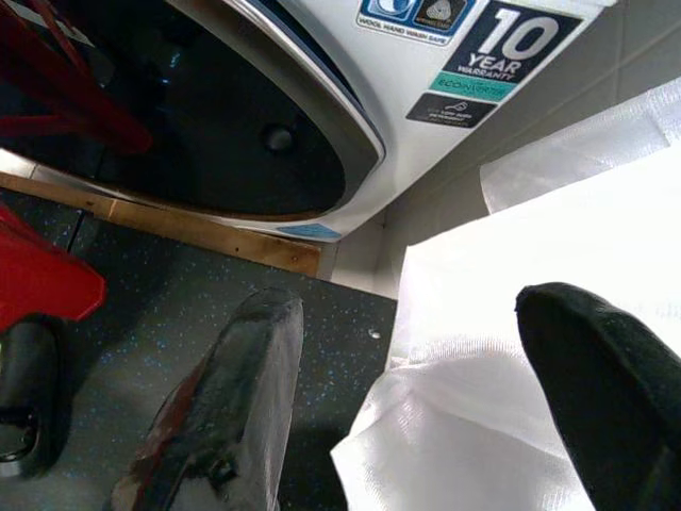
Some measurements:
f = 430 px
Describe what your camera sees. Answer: You are looking down at the front of a white washing machine with a dark round door and warranty stickers. A white sheet of fabric-like material lies at the right, and a red object is at the left edge over a dark speckled mat. Your two dark gripper fingers reach in from the bottom and the right.
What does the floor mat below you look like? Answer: It is a dark grey or black mat with small blue and pale speckles.
How far into the scene is the flooring seen at x=161, y=319, counting from the camera? Answer: 23.8 inches
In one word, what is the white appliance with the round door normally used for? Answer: Laundry
